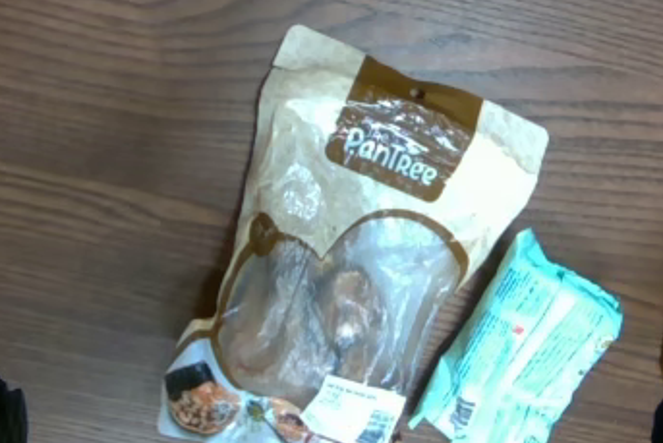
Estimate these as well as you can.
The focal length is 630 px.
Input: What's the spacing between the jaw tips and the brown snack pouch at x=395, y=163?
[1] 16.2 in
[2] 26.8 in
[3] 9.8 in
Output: [3] 9.8 in
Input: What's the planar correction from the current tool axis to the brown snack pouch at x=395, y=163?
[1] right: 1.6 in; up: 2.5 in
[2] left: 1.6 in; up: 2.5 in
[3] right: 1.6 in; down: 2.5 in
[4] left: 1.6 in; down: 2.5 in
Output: [3] right: 1.6 in; down: 2.5 in
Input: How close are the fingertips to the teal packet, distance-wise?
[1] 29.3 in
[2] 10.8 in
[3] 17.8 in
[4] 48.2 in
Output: [2] 10.8 in
